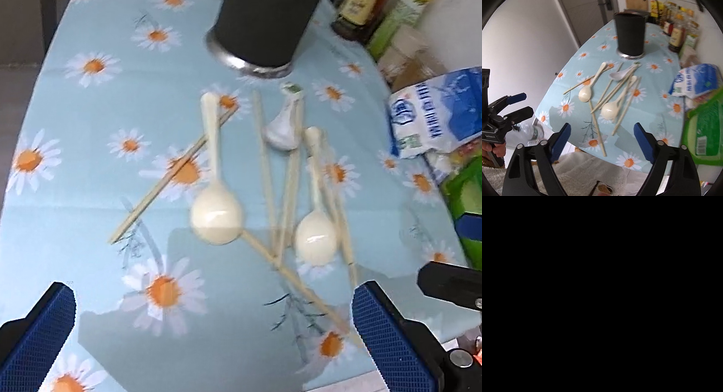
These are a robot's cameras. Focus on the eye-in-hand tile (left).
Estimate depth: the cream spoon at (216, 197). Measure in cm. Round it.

27

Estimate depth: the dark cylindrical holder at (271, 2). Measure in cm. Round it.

32

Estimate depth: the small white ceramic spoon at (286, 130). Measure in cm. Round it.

34

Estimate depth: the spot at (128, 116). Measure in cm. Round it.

30

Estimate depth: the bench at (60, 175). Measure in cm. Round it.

25

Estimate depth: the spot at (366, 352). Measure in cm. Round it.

25

